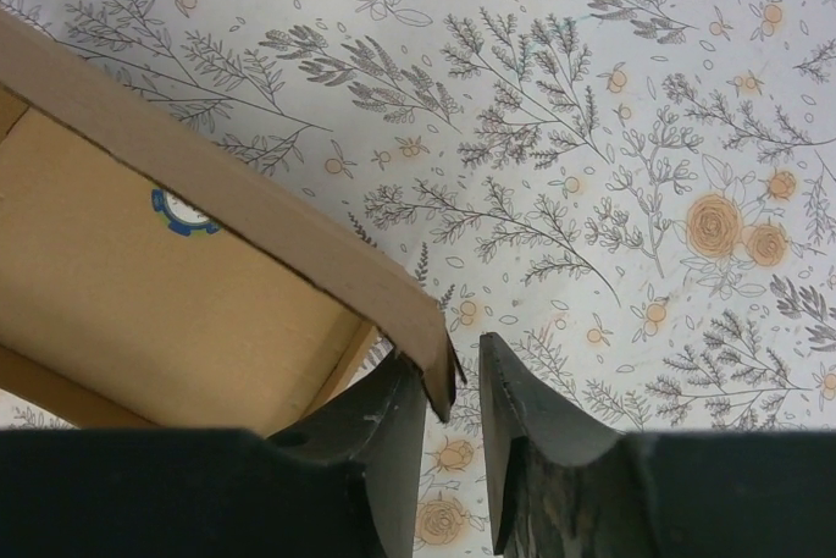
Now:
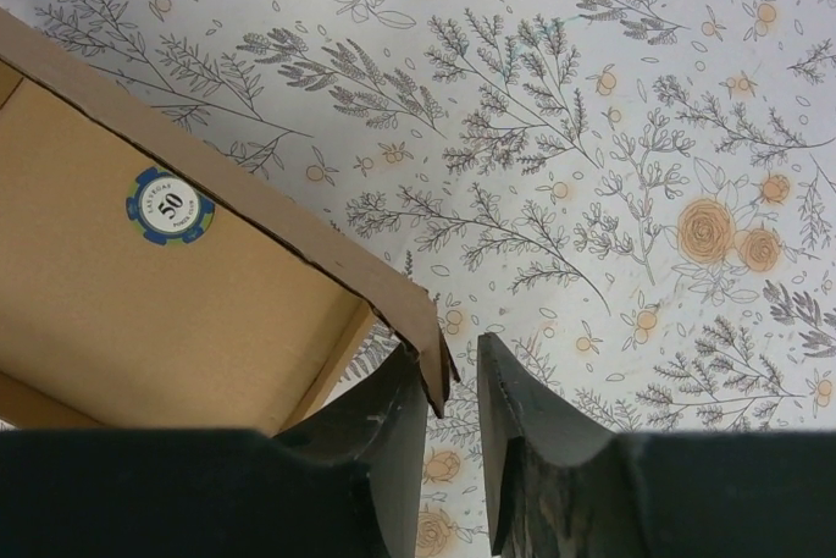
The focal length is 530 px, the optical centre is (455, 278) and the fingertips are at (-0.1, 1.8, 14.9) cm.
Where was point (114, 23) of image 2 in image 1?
[141, 20]
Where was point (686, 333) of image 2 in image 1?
[694, 326]
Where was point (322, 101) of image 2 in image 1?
[341, 96]
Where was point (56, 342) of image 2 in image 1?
[84, 331]
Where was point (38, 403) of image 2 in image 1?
[68, 389]
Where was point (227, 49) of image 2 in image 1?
[250, 45]
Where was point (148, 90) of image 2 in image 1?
[173, 85]
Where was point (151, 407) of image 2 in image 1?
[178, 393]
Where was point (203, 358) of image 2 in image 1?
[226, 346]
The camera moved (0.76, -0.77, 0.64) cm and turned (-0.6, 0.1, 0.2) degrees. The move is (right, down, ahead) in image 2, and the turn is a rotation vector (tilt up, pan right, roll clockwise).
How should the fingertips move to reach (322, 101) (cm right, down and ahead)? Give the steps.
Match in image 1: (341, 96)
Lens distortion: small
Without the rotation = (341, 96) rotated by (0.6, -0.1, -0.2) degrees = (339, 90)
Parallax in x = 339 - 322 = 17 px
Pixels from centre = 339 - 455 = -116 px
Depth = (focal length * move right - pixels from centre * move ahead) / parallax = (530 * 0.76 - (-116) * 0.64) / 17 = (402.8 - (-74.24)) / 17 = 477.04 / 17 = 28.1 cm
Right of the camera = (x - centre x) * depth / focal length = (322 - 455) * 28.1 / 530 = -7.1 cm
Down from the camera = (y - centre y) * depth / focal length = (101 - 278) * 28.1 / 530 = -9.4 cm
From the fingertips = (right, down, depth) - fingertips = (-7.1, -9.4, 28.1) - (-0.1, 1.8, 14.9) = (-7.0, -11.2, 13.2) cm
Is that point where the fingertips would close? no
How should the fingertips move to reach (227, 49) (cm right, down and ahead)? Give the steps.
Match in image 1: (250, 45)
Lens distortion: small
Without the rotation = (250, 45) rotated by (0.6, -0.1, -0.2) degrees = (247, 39)
Parallax in x = 247 - 227 = 20 px
Pixels from centre = 247 - 455 = -208 px
Depth = (focal length * move right - pixels from centre * move ahead) / parallax = (530 * 0.76 - (-208) * 0.64) / 20 = (402.8 - (-133.12)) / 20 = 535.92 / 20 = 26.8 cm
Right of the camera ≈ -11.7 cm
Down from the camera ≈ -11.7 cm
From the fingertips = (right, down, depth) - fingertips = (-11.7, -11.7, 26.8) - (-0.1, 1.8, 14.9) = (-11.6, -13.5, 11.9) cm
Is that point where the fingertips would close? no
